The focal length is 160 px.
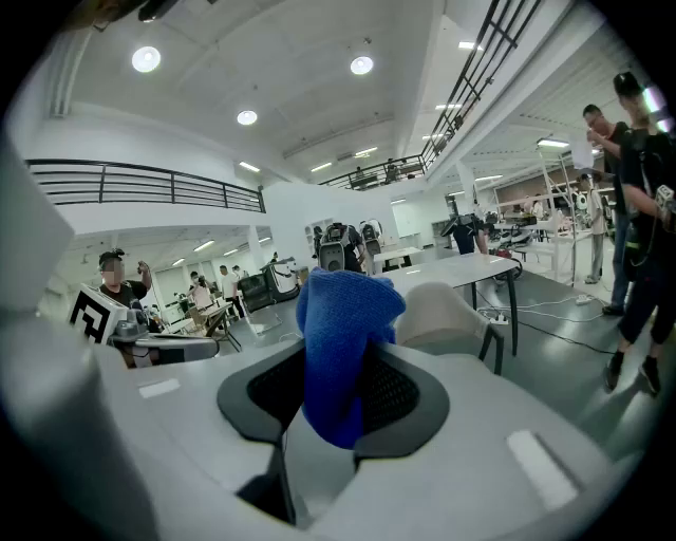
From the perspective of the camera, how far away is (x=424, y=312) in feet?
2.569

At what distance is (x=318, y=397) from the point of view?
77mm

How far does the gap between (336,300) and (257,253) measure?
464.7 cm

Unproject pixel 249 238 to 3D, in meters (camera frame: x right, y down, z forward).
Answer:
(-2.441, -0.765, 4.059)

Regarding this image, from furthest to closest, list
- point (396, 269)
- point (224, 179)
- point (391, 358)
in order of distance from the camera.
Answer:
point (224, 179) > point (396, 269) > point (391, 358)

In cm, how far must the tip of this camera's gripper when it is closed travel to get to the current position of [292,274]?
396.7

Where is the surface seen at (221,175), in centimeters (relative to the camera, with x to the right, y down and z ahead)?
(-302.3, -233.2, 326.7)

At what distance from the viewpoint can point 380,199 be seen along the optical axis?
3.956 m

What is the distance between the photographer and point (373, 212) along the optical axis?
3.953 metres

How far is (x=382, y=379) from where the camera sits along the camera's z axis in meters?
0.068

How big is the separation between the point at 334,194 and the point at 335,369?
4.331 m

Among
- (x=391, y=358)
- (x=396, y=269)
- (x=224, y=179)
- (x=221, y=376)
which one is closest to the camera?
(x=221, y=376)

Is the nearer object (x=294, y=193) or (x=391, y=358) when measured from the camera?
(x=391, y=358)

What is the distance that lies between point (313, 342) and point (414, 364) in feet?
0.171

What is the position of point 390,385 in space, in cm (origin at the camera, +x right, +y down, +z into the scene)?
(2.5, 5.6, 6.3)

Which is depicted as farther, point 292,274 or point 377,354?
point 292,274

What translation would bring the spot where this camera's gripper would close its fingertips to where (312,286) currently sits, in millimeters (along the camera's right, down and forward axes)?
(-9, -40, -11)

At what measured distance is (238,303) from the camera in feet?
11.774

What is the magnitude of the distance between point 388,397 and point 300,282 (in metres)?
4.268

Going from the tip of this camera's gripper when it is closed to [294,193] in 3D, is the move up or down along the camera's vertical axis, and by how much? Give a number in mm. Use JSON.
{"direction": "up", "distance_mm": 2048}

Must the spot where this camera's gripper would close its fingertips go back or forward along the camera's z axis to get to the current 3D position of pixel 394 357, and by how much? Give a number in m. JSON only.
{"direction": "back", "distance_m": 0.037}

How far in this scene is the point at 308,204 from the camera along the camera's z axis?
160.04 inches

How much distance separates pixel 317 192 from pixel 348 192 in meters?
0.812

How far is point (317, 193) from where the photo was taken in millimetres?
4009

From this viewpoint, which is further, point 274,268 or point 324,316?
point 274,268

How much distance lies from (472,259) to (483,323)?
0.704 metres

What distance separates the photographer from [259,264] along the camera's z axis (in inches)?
162.59
